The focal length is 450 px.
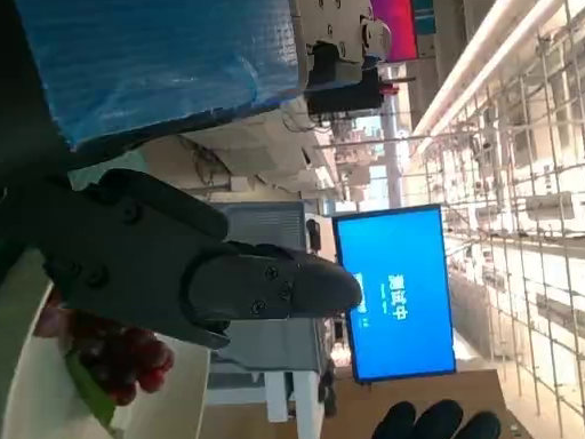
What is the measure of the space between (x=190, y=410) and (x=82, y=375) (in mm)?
130

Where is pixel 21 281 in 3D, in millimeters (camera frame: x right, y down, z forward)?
(-149, 34, 252)

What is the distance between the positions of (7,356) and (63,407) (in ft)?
0.36

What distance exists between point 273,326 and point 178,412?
30.52 inches

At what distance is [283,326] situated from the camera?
1171mm

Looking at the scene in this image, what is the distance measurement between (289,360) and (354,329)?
406 mm

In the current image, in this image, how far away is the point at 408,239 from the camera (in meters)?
1.48

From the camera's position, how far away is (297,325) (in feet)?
3.79

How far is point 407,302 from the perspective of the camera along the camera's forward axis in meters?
1.49

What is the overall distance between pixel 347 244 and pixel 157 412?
1120 mm

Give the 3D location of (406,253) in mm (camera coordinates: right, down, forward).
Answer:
(378, 111, 1478)

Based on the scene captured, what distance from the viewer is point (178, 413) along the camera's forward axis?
1.367ft

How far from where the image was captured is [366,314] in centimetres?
149.9

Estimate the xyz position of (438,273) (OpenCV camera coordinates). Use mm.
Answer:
(485, 180, 1477)

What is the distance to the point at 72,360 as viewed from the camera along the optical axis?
315 mm

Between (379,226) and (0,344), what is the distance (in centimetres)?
132.6

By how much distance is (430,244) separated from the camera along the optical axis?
1.47 meters

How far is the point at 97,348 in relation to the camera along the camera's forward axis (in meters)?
0.32
